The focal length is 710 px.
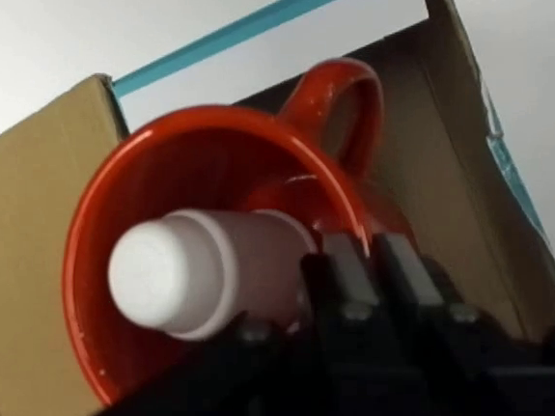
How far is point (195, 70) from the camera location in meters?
0.31

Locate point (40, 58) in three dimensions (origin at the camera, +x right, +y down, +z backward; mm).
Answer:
(-172, -109, -503)

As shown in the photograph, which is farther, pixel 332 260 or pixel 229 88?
pixel 229 88

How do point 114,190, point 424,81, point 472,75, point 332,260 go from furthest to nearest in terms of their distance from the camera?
point 424,81
point 472,75
point 114,190
point 332,260

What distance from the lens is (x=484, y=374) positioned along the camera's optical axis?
0.356ft

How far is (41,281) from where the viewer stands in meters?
0.36

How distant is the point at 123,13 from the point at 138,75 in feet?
0.64

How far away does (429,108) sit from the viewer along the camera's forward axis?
44.5cm

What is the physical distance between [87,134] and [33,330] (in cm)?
11.2

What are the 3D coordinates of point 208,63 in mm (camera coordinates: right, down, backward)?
(-31, -64, -310)

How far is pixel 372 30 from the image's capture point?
0.29 metres

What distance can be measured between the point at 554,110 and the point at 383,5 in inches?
7.90

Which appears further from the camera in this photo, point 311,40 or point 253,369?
point 311,40

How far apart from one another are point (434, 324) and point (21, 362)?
301mm

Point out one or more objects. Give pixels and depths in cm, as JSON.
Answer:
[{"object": "cup", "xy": [195, 160], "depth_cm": 20.9}]

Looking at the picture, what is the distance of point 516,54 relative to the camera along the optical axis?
1.476ft

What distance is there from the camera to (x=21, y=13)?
50.4cm

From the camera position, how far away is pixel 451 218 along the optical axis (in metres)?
0.43
